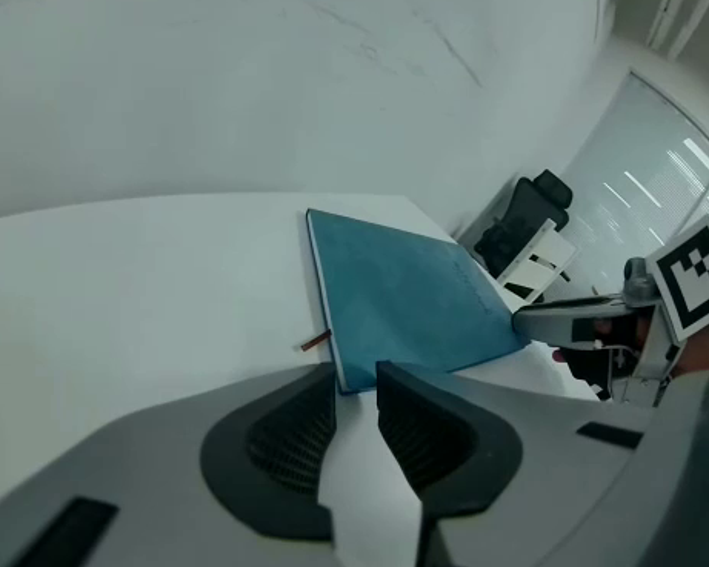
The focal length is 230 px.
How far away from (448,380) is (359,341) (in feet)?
0.181

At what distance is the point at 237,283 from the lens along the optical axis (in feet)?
0.393

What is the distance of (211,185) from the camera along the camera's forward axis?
1.077 ft

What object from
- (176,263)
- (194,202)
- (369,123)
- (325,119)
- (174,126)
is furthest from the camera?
(369,123)

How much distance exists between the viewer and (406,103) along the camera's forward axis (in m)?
0.429

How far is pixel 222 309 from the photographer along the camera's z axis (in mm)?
107

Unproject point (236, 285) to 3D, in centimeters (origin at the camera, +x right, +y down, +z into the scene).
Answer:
(-6.4, 0.2, 11.9)

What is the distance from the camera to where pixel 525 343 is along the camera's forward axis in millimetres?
202

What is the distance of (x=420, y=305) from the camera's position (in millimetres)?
154

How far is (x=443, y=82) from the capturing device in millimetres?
427

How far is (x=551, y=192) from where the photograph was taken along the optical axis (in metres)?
1.345

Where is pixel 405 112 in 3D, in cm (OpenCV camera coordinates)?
(12.2, -39.8, 45.0)

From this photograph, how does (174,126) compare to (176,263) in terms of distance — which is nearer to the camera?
(176,263)

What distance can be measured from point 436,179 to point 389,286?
2.623 feet

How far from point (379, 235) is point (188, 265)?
128 mm

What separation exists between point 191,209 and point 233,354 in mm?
106

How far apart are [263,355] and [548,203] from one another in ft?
6.673

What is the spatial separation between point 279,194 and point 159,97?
0.767ft

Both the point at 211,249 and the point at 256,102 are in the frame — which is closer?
the point at 211,249

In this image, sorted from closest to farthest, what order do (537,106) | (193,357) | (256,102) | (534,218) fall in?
(193,357), (256,102), (537,106), (534,218)

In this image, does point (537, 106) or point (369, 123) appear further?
point (537, 106)

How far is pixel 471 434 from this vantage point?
0.182 feet

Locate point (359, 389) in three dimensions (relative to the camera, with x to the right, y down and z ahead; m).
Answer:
(0.002, 0.056, 0.118)
